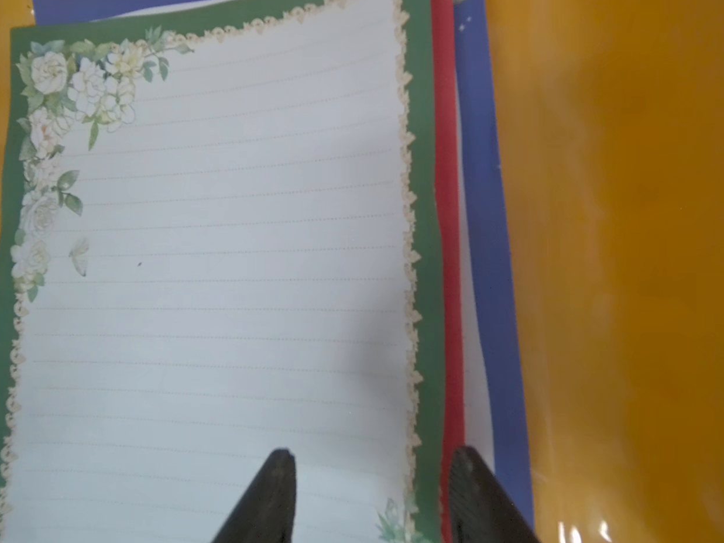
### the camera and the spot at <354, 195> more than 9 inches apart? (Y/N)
N

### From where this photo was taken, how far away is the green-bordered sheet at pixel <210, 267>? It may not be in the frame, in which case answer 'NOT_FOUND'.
~5.3 inches

